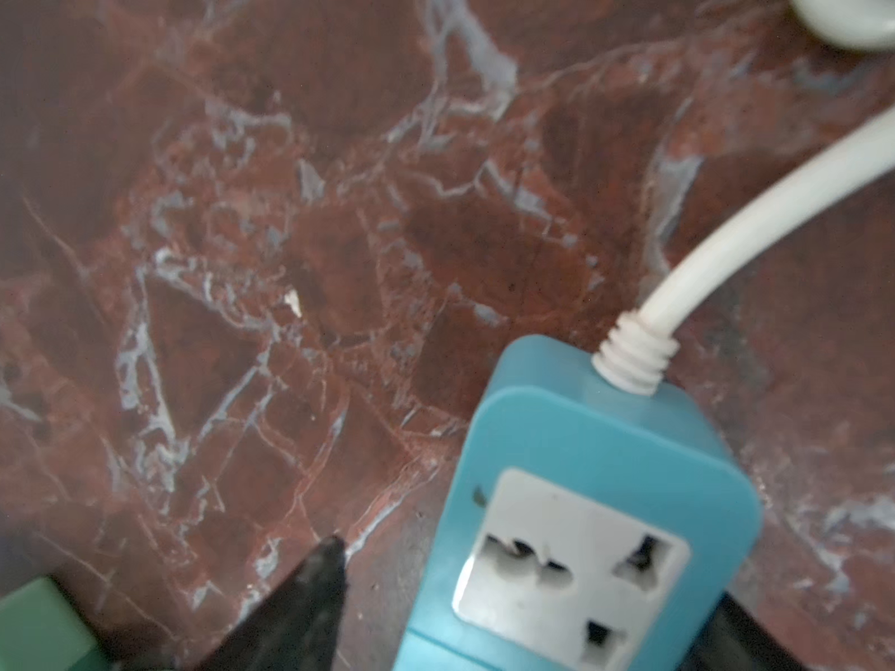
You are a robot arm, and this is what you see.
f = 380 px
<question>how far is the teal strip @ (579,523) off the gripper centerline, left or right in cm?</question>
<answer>Maybe 1.6cm to the right.</answer>
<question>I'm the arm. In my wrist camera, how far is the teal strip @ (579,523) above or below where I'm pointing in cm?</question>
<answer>Jog 3.2cm up.</answer>
